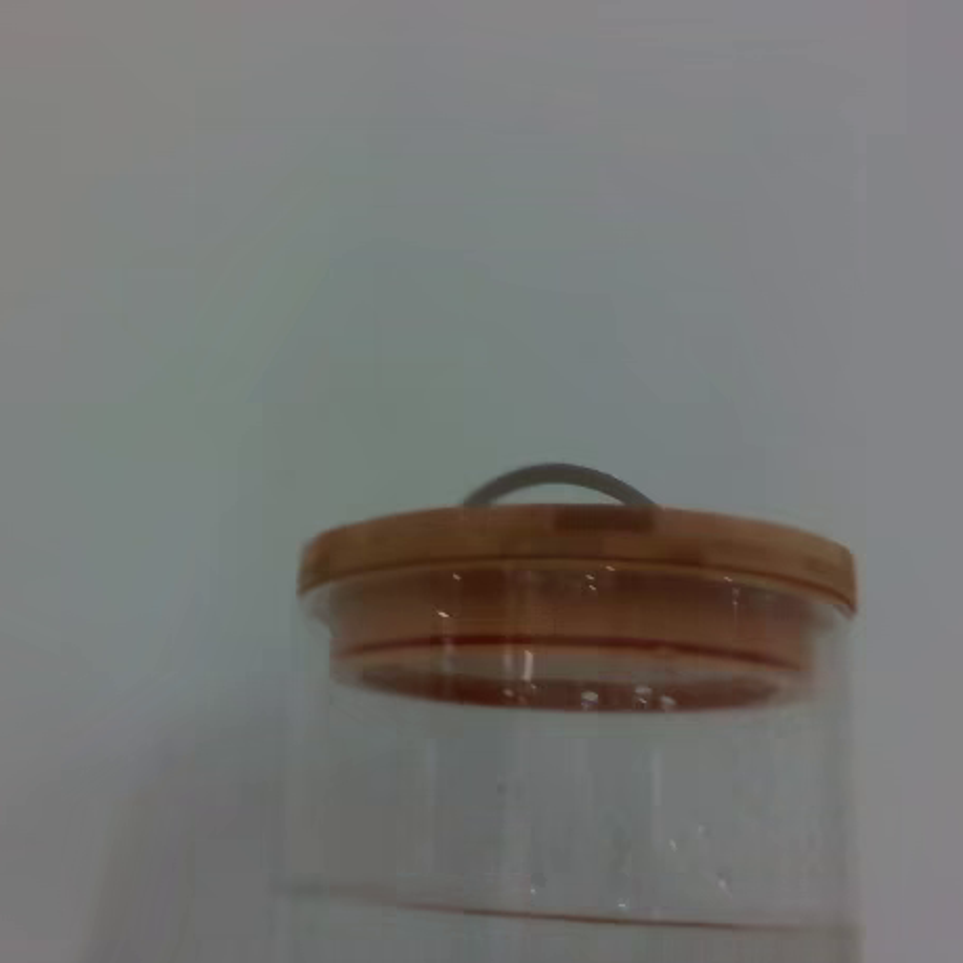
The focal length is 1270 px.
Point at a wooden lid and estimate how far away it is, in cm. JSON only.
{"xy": [661, 540], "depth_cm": 28.2}
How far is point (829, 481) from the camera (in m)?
0.499
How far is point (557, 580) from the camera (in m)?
0.286
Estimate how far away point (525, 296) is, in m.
0.494
